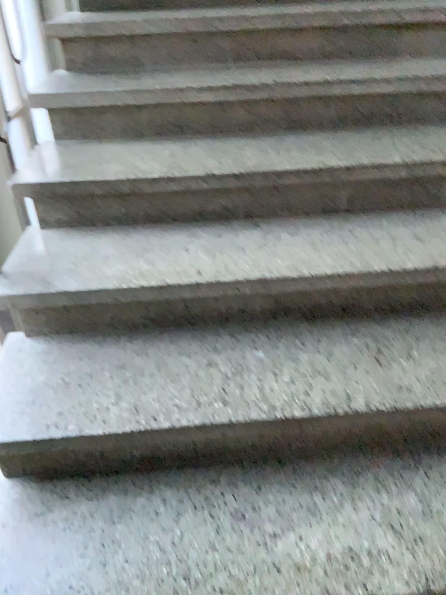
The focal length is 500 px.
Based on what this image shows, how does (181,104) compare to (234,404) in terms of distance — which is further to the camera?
(181,104)

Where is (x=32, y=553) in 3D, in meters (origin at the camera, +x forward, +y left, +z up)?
(1.00, 0.38, -0.53)

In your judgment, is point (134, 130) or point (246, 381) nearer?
point (246, 381)

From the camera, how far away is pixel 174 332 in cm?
134

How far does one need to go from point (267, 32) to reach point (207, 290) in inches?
42.6

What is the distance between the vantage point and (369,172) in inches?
56.7

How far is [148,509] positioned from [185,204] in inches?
32.4

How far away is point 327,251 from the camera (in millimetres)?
1336

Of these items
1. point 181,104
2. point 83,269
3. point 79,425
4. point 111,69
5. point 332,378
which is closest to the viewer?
point 79,425

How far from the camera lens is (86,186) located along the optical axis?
1.40 m

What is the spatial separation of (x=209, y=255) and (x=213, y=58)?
88 centimetres

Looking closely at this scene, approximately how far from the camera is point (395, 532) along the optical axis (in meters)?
1.01

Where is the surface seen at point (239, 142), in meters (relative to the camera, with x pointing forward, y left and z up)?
(1.61, -0.06, 0.48)

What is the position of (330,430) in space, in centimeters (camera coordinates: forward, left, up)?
(111, -24, -31)

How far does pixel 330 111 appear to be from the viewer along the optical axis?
163 centimetres

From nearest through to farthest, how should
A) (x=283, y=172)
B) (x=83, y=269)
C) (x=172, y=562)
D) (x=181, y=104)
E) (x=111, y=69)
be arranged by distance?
(x=172, y=562)
(x=83, y=269)
(x=283, y=172)
(x=181, y=104)
(x=111, y=69)

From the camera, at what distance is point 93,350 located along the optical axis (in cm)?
128

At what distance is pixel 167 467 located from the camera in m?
1.17

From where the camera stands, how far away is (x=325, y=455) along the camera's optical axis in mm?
1154

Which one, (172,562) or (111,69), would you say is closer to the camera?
(172,562)

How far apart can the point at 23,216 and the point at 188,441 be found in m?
1.42

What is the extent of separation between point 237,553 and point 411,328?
0.71 m

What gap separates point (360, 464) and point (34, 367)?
813mm
